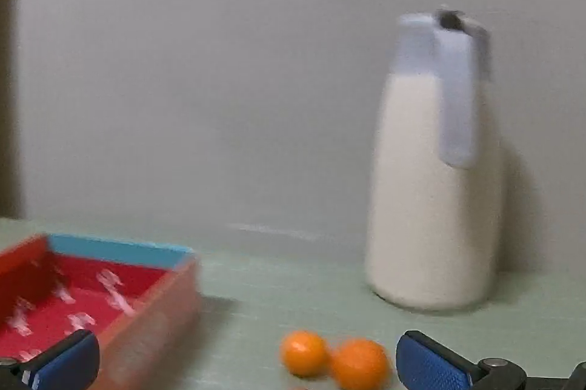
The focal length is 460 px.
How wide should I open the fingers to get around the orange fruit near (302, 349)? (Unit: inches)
About 1.3 inches.

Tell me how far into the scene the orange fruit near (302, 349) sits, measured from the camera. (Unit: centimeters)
Looks like 29.9 centimeters.

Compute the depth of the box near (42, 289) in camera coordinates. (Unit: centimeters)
About 41.2 centimeters from the camera.

